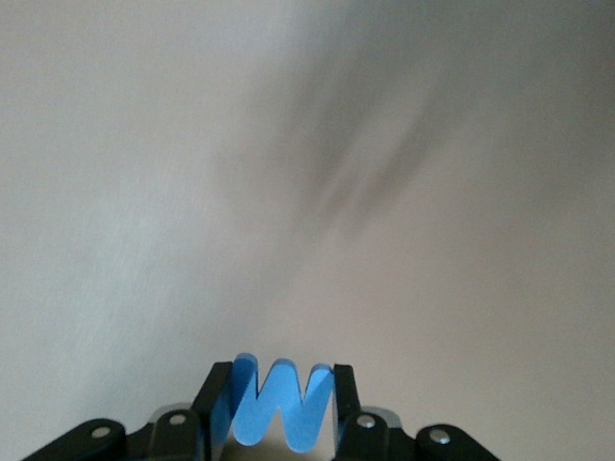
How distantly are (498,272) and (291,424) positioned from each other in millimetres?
188

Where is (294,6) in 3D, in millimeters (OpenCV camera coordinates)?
(-6, -113, 212)

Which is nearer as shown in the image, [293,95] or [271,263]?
[293,95]

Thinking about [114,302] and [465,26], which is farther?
[114,302]

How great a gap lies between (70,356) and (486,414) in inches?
11.74

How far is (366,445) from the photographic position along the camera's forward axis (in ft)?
0.340

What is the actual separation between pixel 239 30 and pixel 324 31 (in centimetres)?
4.4

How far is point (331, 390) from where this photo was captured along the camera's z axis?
14.7cm

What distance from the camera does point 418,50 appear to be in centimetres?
22.4

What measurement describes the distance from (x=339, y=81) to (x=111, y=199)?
0.465 ft

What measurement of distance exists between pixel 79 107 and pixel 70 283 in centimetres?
10.3

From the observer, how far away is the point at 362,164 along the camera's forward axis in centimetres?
24.0

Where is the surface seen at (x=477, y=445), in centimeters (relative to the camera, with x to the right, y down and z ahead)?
(4.4, 5.5, 10.4)

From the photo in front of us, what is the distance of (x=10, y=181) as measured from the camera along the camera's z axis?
0.223 meters

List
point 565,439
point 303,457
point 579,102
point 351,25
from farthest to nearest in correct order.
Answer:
1. point 565,439
2. point 303,457
3. point 579,102
4. point 351,25

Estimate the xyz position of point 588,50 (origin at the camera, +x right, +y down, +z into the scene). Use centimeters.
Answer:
(15.8, -10.1, 23.3)

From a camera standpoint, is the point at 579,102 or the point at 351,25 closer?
the point at 351,25

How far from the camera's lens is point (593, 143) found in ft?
0.824

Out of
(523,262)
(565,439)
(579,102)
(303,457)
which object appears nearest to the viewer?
(579,102)

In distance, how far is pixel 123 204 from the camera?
0.767 feet

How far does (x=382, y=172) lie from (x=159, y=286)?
150 millimetres

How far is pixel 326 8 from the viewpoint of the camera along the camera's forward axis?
21.3cm

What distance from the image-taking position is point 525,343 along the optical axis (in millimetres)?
293
